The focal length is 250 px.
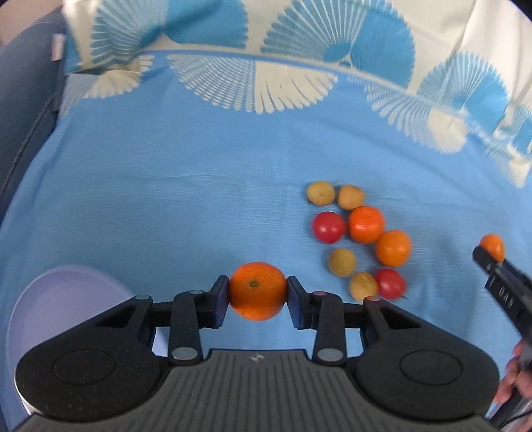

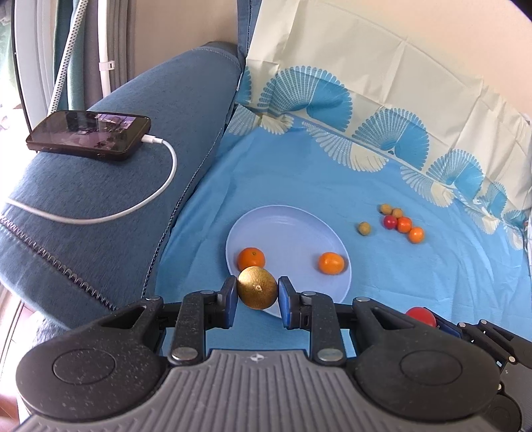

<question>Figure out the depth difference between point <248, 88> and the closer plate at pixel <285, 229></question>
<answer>16.2 cm</answer>
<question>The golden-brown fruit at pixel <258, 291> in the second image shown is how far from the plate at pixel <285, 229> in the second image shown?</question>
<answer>27.9 cm</answer>
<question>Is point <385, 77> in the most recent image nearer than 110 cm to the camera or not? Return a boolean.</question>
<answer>True</answer>
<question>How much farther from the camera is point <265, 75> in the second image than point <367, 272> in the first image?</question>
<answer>31.8 cm</answer>
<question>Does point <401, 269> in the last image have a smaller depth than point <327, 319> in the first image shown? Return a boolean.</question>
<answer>False</answer>
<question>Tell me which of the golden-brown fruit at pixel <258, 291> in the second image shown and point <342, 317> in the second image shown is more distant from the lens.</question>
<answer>The golden-brown fruit at pixel <258, 291> in the second image shown</answer>
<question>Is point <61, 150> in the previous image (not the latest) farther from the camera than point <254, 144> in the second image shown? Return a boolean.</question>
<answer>False</answer>
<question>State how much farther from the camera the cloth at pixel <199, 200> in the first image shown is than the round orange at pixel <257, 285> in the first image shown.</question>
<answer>11.0 cm</answer>
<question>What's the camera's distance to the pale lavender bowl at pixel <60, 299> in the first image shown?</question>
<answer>16.5 cm</answer>
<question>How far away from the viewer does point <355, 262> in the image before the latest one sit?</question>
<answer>20.9 cm</answer>
